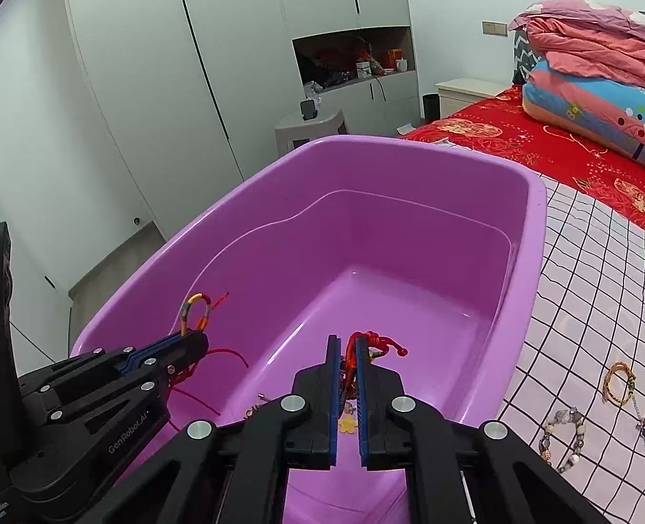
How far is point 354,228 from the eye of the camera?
0.37m

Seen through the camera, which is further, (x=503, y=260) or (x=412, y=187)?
(x=412, y=187)

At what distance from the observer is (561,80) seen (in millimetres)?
560

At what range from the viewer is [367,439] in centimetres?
6.5

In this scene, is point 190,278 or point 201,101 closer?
point 190,278

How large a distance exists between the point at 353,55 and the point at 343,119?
1.00 m

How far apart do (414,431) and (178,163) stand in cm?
151.3

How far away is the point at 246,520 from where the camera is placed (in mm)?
37

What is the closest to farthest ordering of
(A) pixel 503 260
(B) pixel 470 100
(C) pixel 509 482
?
(C) pixel 509 482 → (A) pixel 503 260 → (B) pixel 470 100

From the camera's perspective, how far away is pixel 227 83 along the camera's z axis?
1.20 metres

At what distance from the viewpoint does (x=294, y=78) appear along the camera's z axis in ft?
4.55

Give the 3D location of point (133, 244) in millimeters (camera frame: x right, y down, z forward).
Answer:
(-1341, -141, 1779)

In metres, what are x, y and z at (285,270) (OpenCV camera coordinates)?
(-0.042, 0.009, 0.334)

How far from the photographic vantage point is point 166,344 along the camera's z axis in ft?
0.50

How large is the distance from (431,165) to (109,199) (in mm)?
2036

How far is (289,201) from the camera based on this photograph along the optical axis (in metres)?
0.31

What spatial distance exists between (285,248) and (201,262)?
10.1 centimetres

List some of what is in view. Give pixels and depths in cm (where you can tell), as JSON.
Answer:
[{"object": "white grid sheet", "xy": [598, 297], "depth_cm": 27.5}, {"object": "beaded bracelet", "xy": [562, 436]}, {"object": "red cord charm bracelet", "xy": [378, 342]}, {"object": "red floral cover", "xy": [632, 177]}, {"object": "gold bangle", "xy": [618, 383]}]
